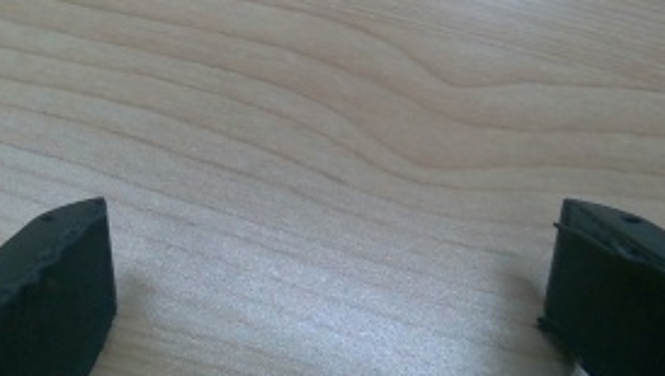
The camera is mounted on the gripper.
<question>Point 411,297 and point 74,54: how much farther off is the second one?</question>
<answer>approximately 0.021 m</answer>
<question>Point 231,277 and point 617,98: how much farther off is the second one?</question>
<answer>approximately 0.029 m</answer>
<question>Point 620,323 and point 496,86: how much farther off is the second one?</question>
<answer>approximately 0.055 m</answer>
